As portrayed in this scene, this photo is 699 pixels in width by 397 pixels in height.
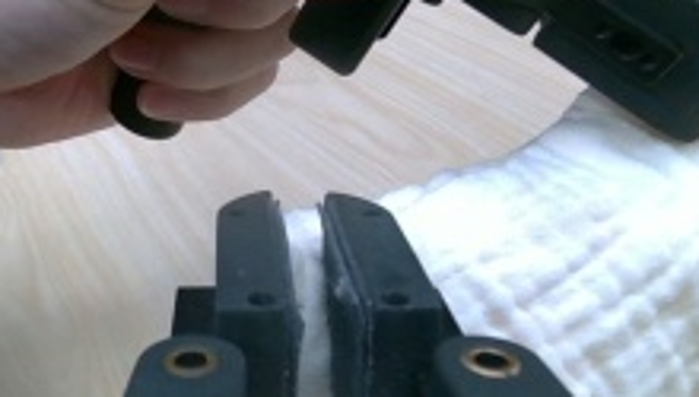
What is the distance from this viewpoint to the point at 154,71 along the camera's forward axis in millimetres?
170

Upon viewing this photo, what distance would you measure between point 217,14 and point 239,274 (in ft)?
0.313

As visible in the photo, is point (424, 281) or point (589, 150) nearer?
point (424, 281)

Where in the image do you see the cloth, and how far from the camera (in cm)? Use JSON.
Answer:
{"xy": [614, 258], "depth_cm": 13.8}

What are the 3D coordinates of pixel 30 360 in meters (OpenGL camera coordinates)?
(-0.129, -0.066, -0.263)

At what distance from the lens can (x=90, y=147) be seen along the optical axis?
37.9cm

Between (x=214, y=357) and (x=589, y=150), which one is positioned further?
(x=589, y=150)

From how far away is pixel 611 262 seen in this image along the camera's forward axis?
0.137 metres

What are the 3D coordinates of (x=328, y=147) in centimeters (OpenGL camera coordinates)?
(-1.1, 2.5, -34.1)

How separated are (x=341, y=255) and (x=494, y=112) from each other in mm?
260

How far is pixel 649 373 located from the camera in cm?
11.6

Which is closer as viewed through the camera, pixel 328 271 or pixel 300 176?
pixel 328 271

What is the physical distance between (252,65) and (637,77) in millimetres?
88

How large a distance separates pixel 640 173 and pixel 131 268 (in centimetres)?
22.3

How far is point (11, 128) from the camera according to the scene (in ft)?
0.588

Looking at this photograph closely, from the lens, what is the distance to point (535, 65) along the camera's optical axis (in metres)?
0.364

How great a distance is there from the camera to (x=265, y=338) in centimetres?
7.6

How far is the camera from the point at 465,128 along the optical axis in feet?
1.092
